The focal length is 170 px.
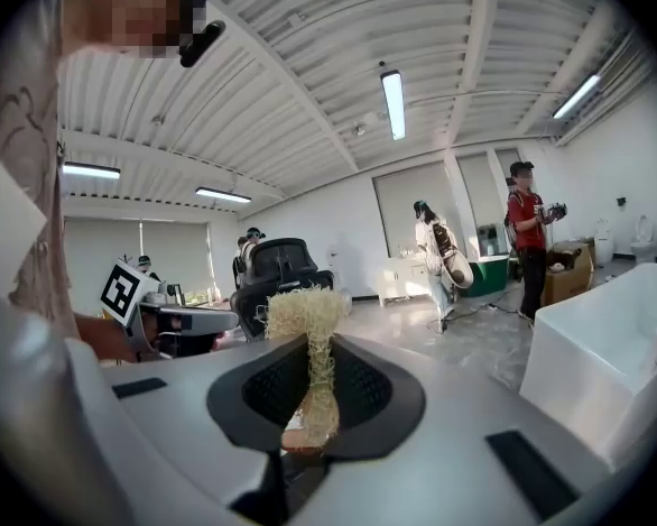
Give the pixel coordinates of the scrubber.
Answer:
(311, 333)

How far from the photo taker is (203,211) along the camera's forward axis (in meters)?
3.667

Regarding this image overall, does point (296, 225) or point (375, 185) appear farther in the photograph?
point (296, 225)

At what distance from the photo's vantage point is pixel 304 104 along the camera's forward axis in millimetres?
1318

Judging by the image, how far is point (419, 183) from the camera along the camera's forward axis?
290.3cm

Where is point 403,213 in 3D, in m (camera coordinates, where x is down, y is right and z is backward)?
(-0.964, 1.484, -3.112)

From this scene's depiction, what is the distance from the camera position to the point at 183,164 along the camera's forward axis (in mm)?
1758

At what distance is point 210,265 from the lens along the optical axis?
12.863 ft

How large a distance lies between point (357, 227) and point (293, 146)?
1955 millimetres

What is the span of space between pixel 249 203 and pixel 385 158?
3.611 meters

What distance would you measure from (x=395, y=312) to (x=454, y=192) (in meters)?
2.486

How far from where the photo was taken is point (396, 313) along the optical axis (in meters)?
2.454

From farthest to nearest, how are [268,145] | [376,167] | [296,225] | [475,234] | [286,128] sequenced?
[296,225] > [376,167] > [475,234] > [268,145] > [286,128]

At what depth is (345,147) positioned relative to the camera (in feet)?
7.832

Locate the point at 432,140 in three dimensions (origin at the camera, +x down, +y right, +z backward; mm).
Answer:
(-2290, 1998, -2460)

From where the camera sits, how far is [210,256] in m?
3.900

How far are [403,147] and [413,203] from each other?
1118 millimetres

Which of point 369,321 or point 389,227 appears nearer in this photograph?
point 369,321
